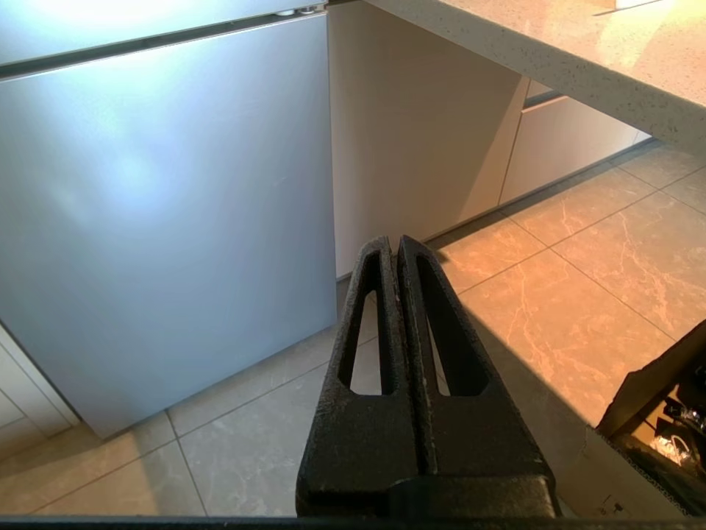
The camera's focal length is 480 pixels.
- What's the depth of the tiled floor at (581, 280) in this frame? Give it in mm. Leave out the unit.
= 1387
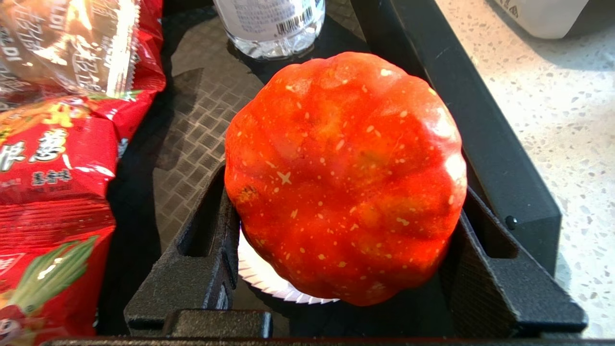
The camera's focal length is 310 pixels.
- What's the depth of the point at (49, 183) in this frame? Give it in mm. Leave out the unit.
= 149
